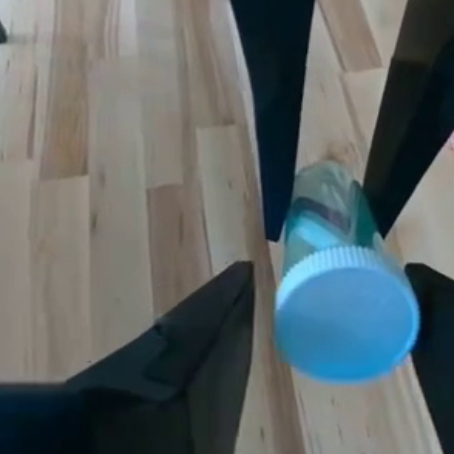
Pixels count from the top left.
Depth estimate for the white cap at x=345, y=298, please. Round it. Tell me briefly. The range from the camera to the white cap at x=345, y=298 is 9 cm.
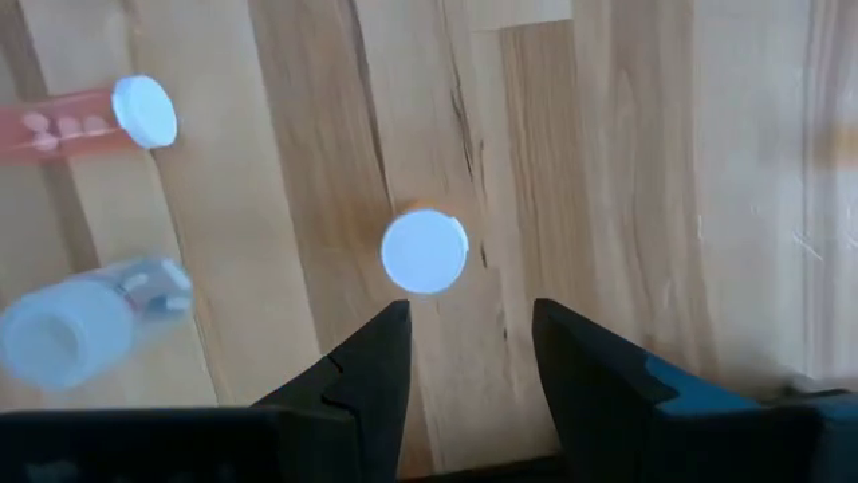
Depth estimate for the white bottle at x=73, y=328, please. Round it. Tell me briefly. The range from the camera to the white bottle at x=73, y=328 is 13 cm.
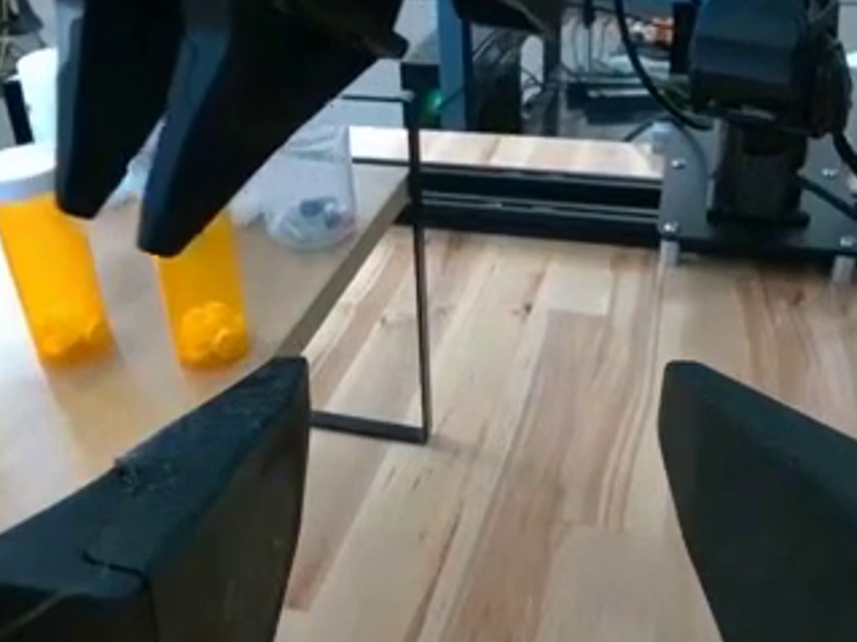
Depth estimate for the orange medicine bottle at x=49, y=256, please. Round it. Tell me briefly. The range from the camera to the orange medicine bottle at x=49, y=256 is 24 cm.
